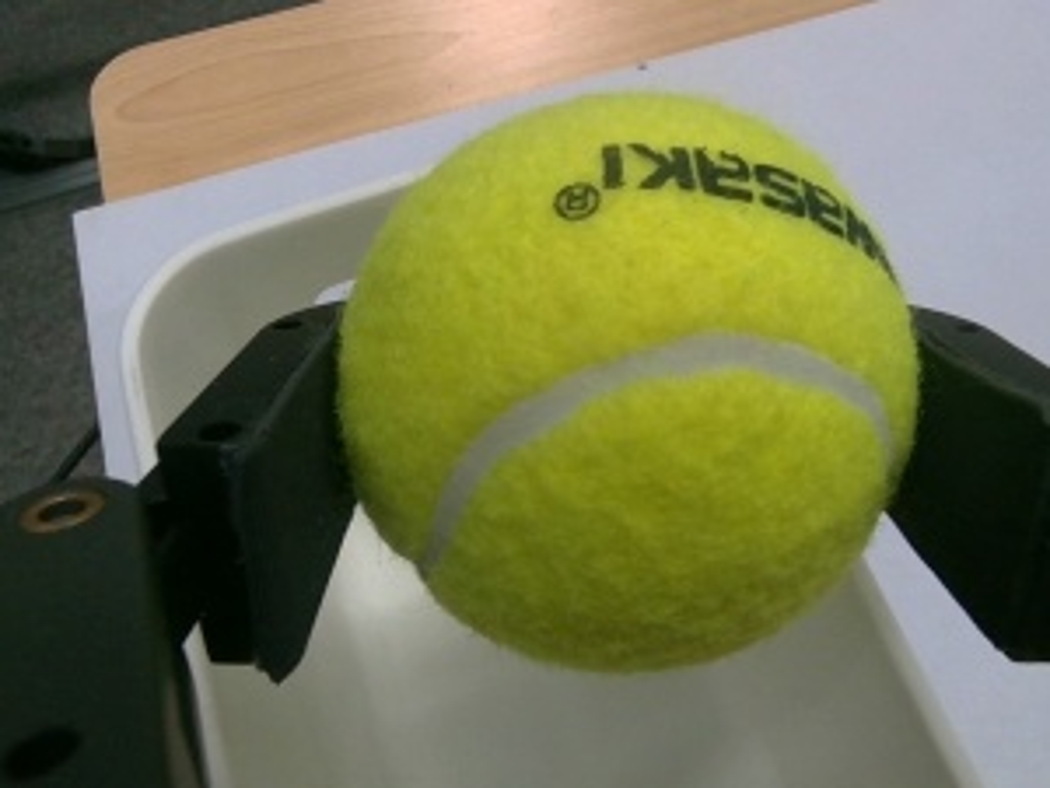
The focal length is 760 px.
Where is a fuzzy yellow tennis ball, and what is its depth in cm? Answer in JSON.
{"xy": [631, 351], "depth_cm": 7.1}
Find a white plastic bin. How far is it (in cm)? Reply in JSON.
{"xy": [425, 737], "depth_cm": 18.4}
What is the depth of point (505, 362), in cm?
7.4
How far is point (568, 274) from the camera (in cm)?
7.3
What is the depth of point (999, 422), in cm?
8.4
